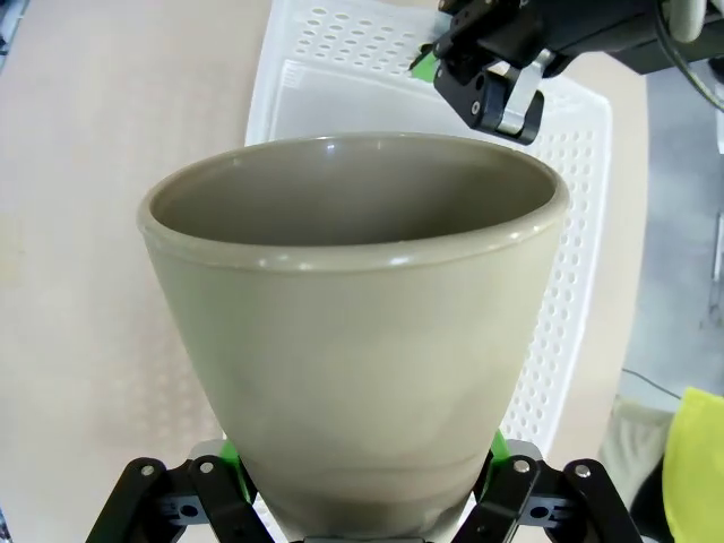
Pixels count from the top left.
Tell me the distance from the viewpoint to the spot at (334, 207). Measure in inches. Number only.
4.7
For this image, determine the depth of the cup at (350, 329). Measure in inches. Number only.
2.2
Would you say the spot at (583, 362) or the spot at (59, 303) is farther from the camera?
spot at (583, 362)
Is the spot at (413, 492) nearer the camera than the spot at (343, 37), or is it the reverse?
spot at (413, 492)
Is the spot at (682, 334) out past 200 in from the camera? (Y/N)
N
The spot at (390, 32) is how far from the camera, in inches? Number only.
7.1
Estimate the distance that separates the cup at (350, 329) and the spot at (682, 334). Measure in inches. Number only.
112.1
